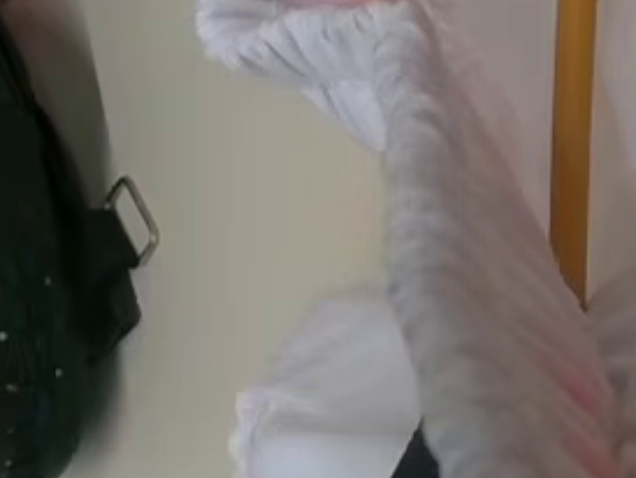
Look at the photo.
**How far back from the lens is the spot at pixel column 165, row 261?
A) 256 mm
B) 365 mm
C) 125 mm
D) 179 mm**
B)

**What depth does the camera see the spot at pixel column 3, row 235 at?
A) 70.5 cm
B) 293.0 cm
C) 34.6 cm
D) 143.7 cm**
C)

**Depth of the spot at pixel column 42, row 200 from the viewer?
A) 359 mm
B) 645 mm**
A)

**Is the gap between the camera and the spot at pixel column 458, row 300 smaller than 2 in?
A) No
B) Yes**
A)

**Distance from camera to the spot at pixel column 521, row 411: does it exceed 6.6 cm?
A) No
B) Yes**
B)

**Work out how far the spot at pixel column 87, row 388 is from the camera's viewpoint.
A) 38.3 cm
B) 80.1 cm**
A)

